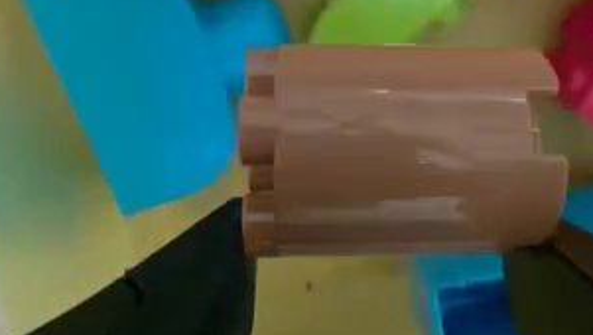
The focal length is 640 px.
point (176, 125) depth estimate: 6 inches
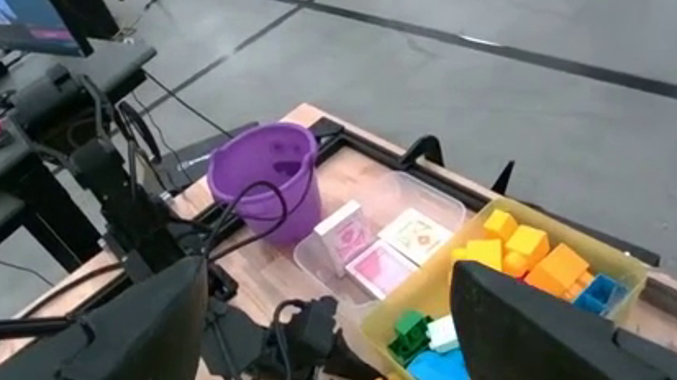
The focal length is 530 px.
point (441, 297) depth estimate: 26 inches
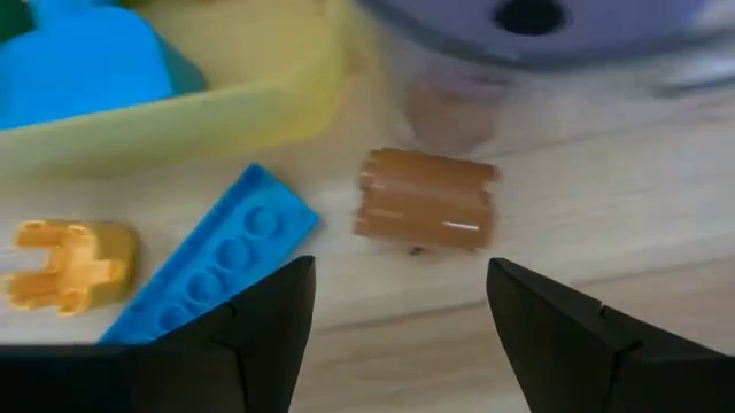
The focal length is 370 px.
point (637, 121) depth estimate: 5 inches
